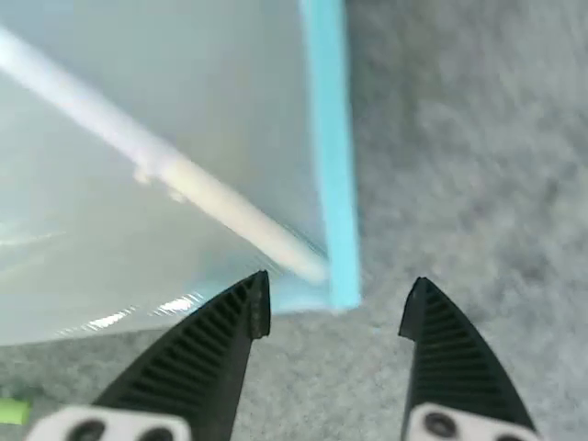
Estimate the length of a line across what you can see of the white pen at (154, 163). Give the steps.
True size ~ 1.7 cm
Opposite edges: (141, 182), (168, 144)
Apparent size = sqrt((168 - 141)**2 + (182 - 144)**2) = 47 px
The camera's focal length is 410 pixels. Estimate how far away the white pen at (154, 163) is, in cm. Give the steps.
Depth = focal length * true size / apparent size = 410 * 1.7 / 47 = 14.8 cm
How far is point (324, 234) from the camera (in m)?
0.16
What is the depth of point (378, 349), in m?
0.17
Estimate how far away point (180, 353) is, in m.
0.09
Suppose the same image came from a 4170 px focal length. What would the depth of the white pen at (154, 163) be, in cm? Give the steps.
Depth = focal length * true size / apparent size = 4170 * 1.7 / 47 = 150.8 cm
